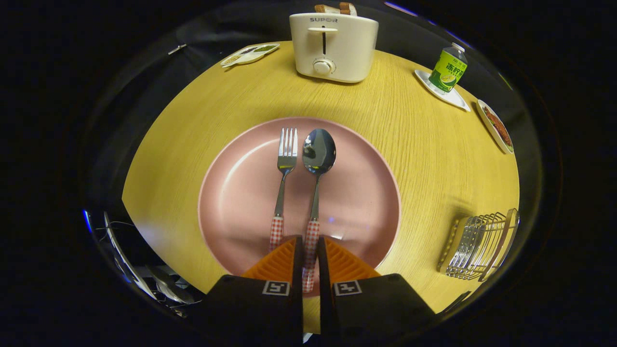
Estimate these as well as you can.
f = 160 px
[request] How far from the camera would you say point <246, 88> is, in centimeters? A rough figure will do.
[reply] The z-distance from the camera to point <246, 88> is 23 centimeters.
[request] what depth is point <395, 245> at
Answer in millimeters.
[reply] Point <395, 245> appears at a camera distance of 142 millimeters.
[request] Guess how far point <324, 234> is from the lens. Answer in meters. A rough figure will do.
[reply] Point <324, 234> sits 0.14 meters from the camera.
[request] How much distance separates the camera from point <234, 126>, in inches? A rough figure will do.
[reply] From the viewpoint of this photo, point <234, 126> is 8 inches away.
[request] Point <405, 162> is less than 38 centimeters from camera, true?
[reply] yes
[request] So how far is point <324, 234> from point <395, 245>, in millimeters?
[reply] Point <395, 245> lies at a distance from point <324, 234> of about 81 millimeters.
